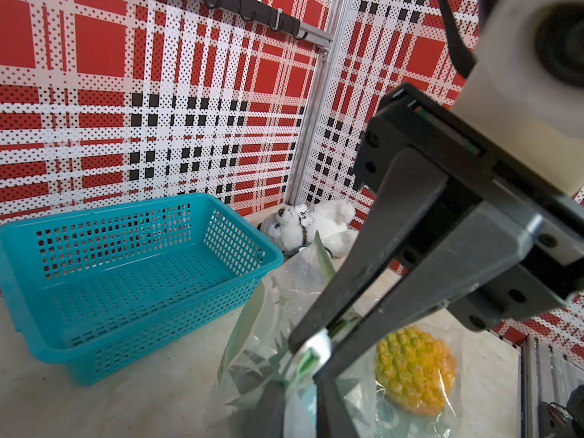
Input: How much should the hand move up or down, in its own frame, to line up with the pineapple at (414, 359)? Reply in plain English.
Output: The up/down move of the end effector in its own frame that lines it up with the pineapple at (414, 359) is 271 mm down.
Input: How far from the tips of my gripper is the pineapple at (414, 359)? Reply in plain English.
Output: The pineapple at (414, 359) sits 400 mm from the gripper's fingertips.
